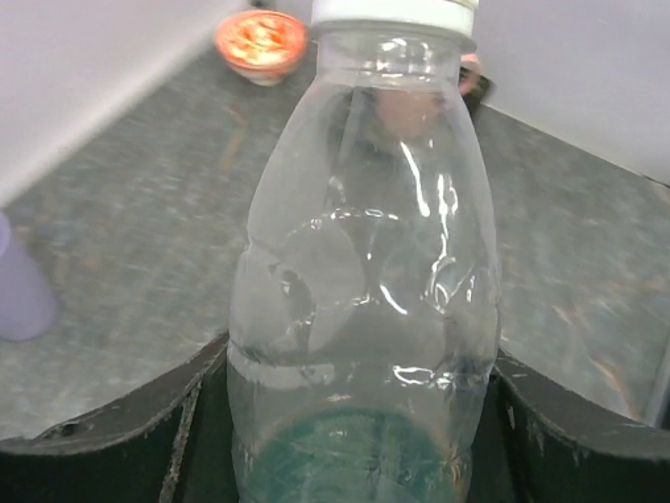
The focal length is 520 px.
Estimate how far the spot at pixel (x=336, y=188) lies from the spot at pixel (x=232, y=70) in the physical scene. Report lengths in cm. A rough figure will do. Format: JSON Answer: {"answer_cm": 71}
the depth at the spot at pixel (x=66, y=87)? Report lengths in cm. A rough figure will do. Format: JSON Answer: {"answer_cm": 64}
Which of the spot at pixel (x=336, y=188) or the spot at pixel (x=12, y=301) is the shorter distance from the camera? Format: JSON Answer: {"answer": "spot at pixel (x=336, y=188)"}
Looking at this photo, what's the depth of the spot at pixel (x=281, y=42)? Report lengths in cm. A rough figure will do. Format: JSON Answer: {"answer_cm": 72}
Find the depth of the spot at pixel (x=232, y=70). Report lengths in cm. A rough figure will do. Format: JSON Answer: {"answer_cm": 74}
Can you see whether the spot at pixel (x=282, y=273) or the spot at pixel (x=131, y=54) is farther from the camera? Format: JSON Answer: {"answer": "spot at pixel (x=131, y=54)"}
